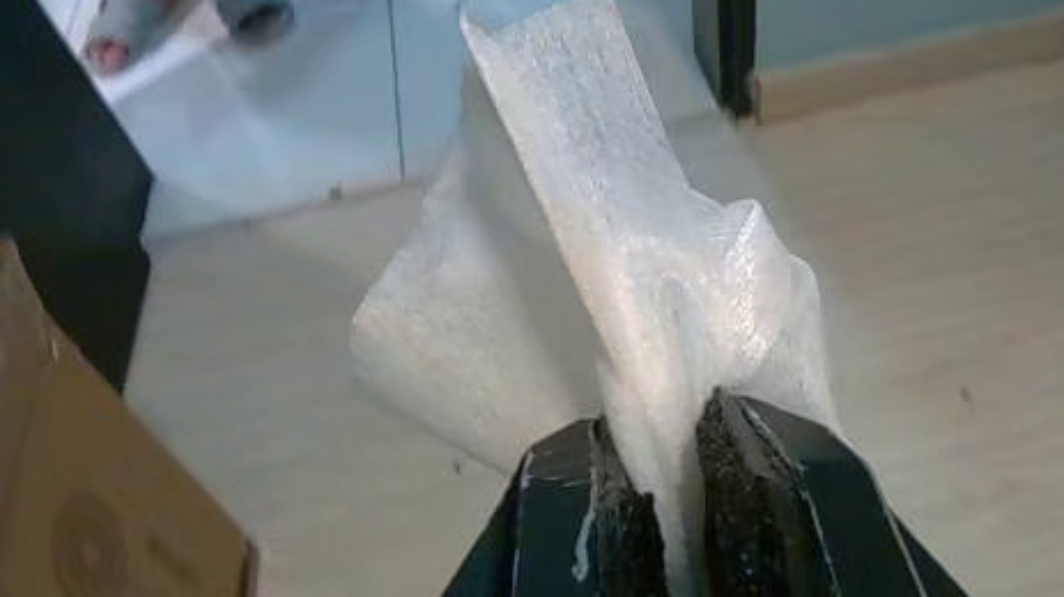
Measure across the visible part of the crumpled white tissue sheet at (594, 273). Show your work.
Actual size ≈ 4.6 cm
Endpoints: (432, 426), (690, 184)
Apparent size = √((690 − 432)² + (426 − 184)²) = 354 px
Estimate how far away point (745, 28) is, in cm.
107.1
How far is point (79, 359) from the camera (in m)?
0.649
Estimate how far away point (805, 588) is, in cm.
6.5
